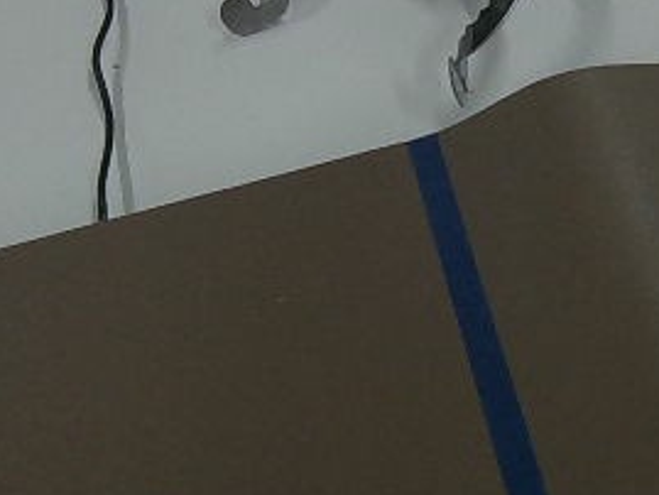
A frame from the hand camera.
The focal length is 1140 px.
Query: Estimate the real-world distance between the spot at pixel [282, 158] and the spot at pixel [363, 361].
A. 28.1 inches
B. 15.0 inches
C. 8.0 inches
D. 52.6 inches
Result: C
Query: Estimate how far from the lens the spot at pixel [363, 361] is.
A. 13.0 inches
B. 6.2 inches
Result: A
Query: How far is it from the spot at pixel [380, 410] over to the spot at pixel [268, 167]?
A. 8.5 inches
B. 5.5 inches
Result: A
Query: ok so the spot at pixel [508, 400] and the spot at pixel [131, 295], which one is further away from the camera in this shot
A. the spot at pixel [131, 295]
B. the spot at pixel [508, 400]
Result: A
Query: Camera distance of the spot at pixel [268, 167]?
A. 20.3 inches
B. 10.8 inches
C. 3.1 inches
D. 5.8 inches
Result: A
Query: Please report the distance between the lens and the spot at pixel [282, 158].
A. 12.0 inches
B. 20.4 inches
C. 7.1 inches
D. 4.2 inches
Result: B
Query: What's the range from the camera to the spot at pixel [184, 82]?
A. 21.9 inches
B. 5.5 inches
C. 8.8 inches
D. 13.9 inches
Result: A
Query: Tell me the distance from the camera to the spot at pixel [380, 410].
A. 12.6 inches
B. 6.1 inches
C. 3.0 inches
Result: A
